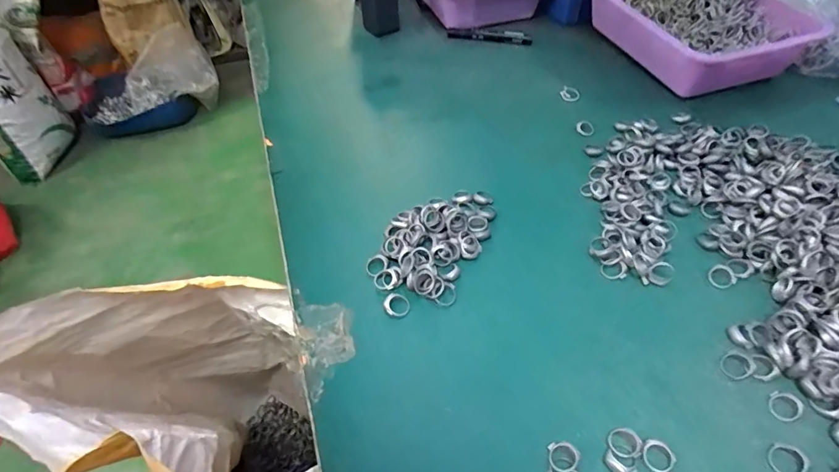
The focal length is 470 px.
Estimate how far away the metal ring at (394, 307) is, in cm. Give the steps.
Edge pixels: (382, 305), (410, 305)
Actual size ≈ 2.6 cm
Size in pixels = 410 - 382 = 28 px
Distance from the camera = focal length * actual size / size in pixels = 470 * 2.6 / 28 = 43.6 cm
